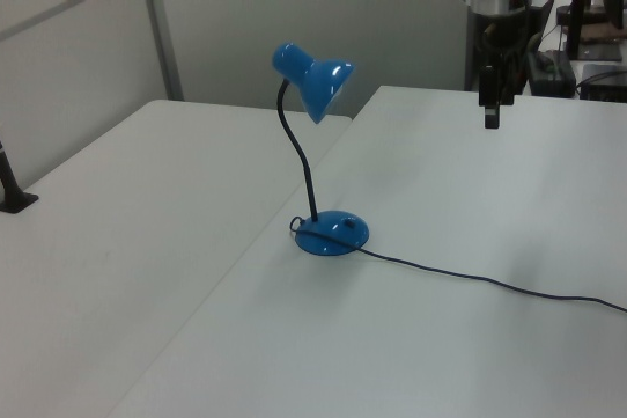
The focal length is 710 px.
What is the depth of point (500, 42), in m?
1.036
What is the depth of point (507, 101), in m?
1.168
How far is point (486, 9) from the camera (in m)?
1.011
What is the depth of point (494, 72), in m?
1.033
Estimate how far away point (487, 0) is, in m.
1.002
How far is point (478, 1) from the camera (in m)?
1.014
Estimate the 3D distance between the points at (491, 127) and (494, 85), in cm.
8.2
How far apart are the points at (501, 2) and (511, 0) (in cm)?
1.5
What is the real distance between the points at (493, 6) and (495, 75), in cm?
9.6
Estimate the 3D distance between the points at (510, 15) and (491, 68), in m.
0.079
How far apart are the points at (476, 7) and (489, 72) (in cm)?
9.4
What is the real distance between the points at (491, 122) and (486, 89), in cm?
6.2
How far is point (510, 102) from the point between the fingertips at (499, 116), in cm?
4.5
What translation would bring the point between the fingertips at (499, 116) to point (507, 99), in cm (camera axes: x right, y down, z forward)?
1.9, -3.4, 2.4
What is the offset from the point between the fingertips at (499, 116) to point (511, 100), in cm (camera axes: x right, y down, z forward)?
2.6, -3.2, 2.1
